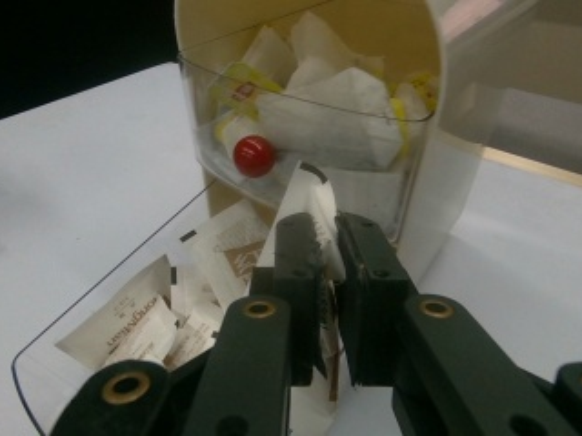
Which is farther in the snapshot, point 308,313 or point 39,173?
point 39,173

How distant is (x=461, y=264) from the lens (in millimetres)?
301

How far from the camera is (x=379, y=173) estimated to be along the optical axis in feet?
0.48

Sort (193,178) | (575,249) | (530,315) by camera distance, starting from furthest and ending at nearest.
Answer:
1. (193,178)
2. (575,249)
3. (530,315)

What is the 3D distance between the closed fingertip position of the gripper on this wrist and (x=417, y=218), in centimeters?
7.6

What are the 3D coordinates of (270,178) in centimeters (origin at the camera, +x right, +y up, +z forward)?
(-0.9, 1.7, 17.4)

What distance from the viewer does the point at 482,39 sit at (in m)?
0.14

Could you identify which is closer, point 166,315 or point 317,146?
point 317,146

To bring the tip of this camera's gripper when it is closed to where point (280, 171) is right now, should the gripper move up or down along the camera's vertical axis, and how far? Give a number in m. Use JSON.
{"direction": "up", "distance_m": 0.026}

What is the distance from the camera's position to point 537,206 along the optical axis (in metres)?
0.36

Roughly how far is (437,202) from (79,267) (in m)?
0.25

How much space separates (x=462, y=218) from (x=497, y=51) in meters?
0.19

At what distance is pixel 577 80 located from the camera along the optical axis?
1272 mm

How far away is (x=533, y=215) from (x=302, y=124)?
11.33 inches

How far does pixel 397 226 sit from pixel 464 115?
5.6cm

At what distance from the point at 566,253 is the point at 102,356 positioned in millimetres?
337

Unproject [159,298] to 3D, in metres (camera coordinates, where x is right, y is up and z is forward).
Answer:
(-0.073, -0.045, 0.219)

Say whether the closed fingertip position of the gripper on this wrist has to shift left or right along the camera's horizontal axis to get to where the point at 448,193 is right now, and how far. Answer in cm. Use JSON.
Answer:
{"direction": "right", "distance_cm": 7.7}

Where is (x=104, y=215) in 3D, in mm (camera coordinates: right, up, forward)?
(-160, 2, 337)

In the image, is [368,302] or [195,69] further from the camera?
[195,69]

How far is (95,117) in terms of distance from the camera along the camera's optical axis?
47.5 cm

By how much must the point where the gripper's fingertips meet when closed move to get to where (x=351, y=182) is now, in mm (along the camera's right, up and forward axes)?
(16, 20, 41)

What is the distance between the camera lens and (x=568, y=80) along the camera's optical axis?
1.28 metres

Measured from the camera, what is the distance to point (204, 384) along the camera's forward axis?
5.3cm

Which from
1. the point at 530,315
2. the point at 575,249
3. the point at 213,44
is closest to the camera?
the point at 213,44

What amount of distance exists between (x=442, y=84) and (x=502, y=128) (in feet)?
6.33

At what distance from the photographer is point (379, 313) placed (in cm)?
7.6
